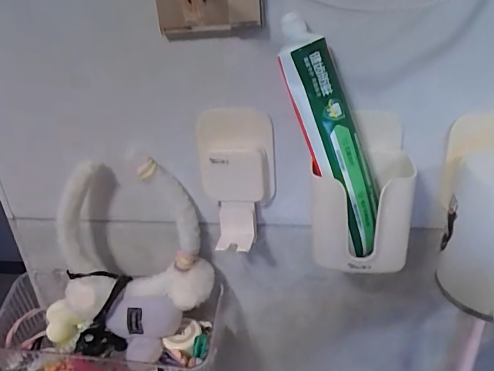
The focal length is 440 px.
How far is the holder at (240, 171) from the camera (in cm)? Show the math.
Edge pixels: (233, 107), (243, 252)
Real span ≈ 13.0 cm
Span in the image = sqrt((243 - 233)^2 + (252 - 107)^2) = 145 px
Depth = focal length * real span / span in the image = 440 * 13.0 / 145 = 39.4 cm
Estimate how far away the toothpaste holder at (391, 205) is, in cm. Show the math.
Edge pixels: (364, 109), (364, 273)
Real span ≈ 13.3 cm
Span in the image = 273 - 109 = 164 px
Depth = focal length * real span / span in the image = 440 * 13.3 / 164 = 35.7 cm
